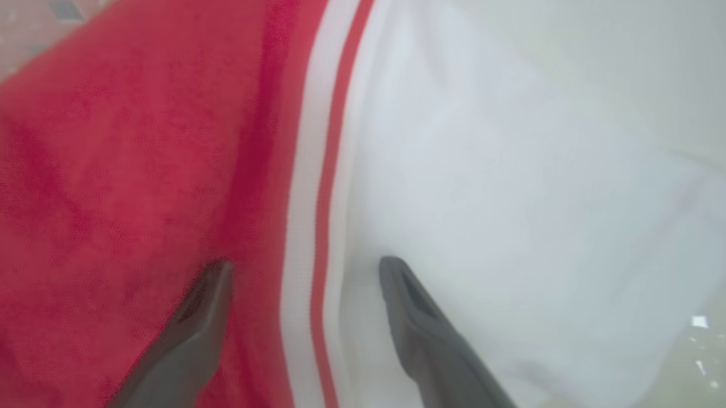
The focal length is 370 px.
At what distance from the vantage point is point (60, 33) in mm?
105

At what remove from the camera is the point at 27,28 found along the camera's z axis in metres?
0.097

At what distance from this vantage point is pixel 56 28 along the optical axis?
4.08 inches

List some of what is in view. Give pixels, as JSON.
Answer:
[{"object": "white paper label", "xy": [512, 209]}, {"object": "basket floor", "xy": [663, 50]}]

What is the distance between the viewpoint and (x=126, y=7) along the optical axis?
0.356 feet

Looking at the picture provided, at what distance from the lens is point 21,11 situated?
0.094 metres

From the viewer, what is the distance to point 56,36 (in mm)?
105
